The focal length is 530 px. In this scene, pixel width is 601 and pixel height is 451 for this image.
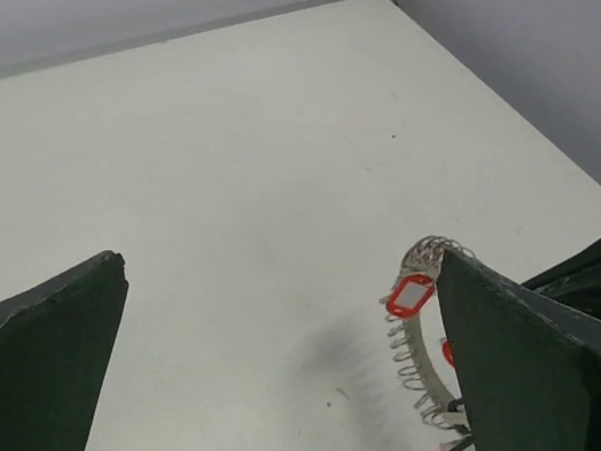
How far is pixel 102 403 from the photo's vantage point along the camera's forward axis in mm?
402

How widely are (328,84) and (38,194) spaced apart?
383 mm

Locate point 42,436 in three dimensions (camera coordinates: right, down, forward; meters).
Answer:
(-0.049, 0.040, 0.098)

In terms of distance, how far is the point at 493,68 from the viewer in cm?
82.5

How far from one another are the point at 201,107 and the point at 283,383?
327mm

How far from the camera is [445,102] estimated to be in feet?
2.40

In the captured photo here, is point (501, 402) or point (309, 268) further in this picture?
point (309, 268)

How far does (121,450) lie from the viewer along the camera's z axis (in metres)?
0.39

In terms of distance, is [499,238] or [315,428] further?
[499,238]

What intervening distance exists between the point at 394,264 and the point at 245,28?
0.39m

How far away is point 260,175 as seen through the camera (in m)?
0.57

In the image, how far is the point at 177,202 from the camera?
1.711ft

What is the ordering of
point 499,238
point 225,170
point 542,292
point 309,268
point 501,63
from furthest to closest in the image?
point 501,63, point 499,238, point 225,170, point 309,268, point 542,292

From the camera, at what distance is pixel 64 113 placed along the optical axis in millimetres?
547

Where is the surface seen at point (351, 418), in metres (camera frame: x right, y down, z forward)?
(0.042, 0.160, 0.447)

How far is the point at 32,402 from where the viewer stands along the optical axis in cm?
9.4

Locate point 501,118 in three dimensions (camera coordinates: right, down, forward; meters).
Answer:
(0.284, -0.152, 0.742)

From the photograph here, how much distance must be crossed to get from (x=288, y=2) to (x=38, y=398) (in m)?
0.79

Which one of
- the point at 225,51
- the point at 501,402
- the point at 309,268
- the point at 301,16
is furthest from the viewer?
the point at 301,16

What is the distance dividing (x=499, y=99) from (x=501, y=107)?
0.70 inches

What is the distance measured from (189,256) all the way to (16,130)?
0.23 metres

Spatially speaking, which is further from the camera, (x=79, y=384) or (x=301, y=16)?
(x=301, y=16)

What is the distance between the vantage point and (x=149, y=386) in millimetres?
418
